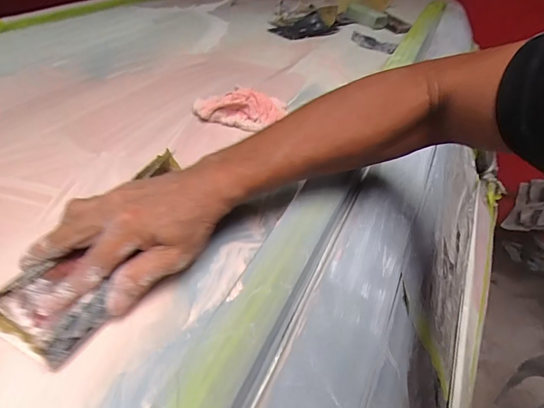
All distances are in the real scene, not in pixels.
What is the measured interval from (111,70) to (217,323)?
56.4 cm

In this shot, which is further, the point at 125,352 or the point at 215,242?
the point at 215,242

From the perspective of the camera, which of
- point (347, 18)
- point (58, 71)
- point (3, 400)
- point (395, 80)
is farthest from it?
point (347, 18)

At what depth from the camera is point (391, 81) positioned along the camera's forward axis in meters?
0.332

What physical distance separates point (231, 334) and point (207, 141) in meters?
0.310

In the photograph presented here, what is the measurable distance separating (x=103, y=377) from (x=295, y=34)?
825 millimetres

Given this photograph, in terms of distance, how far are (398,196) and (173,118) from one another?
1.079 feet

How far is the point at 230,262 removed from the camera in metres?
0.345

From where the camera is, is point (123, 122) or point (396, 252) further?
point (123, 122)

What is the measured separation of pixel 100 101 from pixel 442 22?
3.074 ft

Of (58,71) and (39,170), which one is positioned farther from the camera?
(58,71)

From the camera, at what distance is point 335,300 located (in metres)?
0.327

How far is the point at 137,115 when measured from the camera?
1.748 feet

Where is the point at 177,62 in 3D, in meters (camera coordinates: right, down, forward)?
(-0.180, -0.267, 0.705)

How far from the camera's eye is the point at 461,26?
1145mm

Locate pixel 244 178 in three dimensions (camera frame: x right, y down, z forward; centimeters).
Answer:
(-2.3, -2.1, 31.1)

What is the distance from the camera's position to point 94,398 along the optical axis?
0.242 meters

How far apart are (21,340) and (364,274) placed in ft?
0.957

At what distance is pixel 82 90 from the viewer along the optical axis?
0.581m

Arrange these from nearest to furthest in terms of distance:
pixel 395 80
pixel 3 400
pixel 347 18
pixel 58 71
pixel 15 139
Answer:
pixel 3 400
pixel 395 80
pixel 15 139
pixel 58 71
pixel 347 18

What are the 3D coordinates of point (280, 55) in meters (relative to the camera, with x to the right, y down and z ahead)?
(0.015, -0.301, 0.771)

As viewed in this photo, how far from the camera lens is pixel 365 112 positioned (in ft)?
1.067

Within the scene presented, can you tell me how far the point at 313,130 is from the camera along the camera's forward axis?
32.7cm
